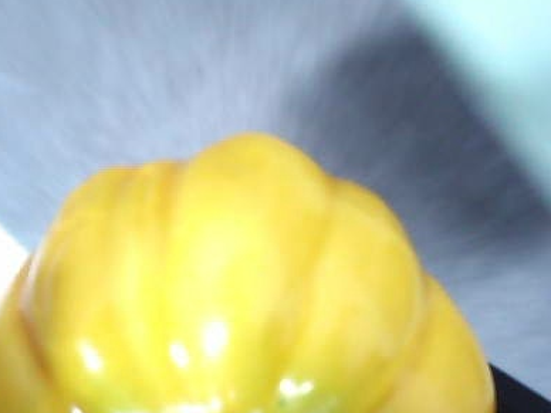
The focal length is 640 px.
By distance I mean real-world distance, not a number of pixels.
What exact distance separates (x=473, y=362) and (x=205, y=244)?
40mm

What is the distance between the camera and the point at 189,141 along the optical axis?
19.5cm

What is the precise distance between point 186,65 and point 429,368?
0.128 meters

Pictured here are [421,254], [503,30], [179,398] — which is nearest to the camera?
[179,398]

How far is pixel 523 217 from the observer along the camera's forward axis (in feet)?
0.639

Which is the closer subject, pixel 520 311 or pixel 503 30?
pixel 503 30

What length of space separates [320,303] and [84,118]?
139 millimetres

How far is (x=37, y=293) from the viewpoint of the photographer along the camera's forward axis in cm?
8.3

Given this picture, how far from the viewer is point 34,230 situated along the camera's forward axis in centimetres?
21.2

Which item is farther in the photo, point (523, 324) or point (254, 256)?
point (523, 324)

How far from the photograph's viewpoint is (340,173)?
19.5 cm

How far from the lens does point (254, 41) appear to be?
18.2cm

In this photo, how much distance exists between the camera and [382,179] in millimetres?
194

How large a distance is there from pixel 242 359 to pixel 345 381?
0.041 feet

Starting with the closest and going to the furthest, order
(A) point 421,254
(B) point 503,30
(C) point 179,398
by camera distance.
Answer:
(C) point 179,398, (B) point 503,30, (A) point 421,254

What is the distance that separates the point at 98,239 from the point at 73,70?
0.121m

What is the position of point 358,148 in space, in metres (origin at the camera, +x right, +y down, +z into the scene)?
(0.024, -0.017, 0.191)

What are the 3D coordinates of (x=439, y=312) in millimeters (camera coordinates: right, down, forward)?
(22, 15, 90)

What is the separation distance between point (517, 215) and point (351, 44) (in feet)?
0.230

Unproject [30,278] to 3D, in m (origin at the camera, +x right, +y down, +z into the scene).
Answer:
(-0.034, 0.010, 0.087)

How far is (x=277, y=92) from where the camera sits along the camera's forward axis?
187mm

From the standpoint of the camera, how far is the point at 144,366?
7.5 cm

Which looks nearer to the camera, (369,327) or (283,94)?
(369,327)
